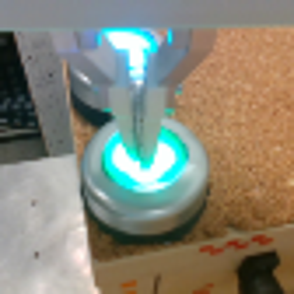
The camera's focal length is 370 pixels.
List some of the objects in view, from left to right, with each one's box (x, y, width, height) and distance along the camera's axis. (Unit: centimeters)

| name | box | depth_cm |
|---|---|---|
| black keyboard | [0, 32, 38, 104] | 202.4 |
| metal plate | [0, 154, 98, 140] | 68.4 |
| metal plate | [14, 32, 60, 126] | 129.2 |
| silver round push light | [80, 119, 130, 115] | 17.9 |
| white cardboard box | [94, 224, 200, 70] | 24.7 |
| black plastic knob | [238, 252, 46, 42] | 25.4 |

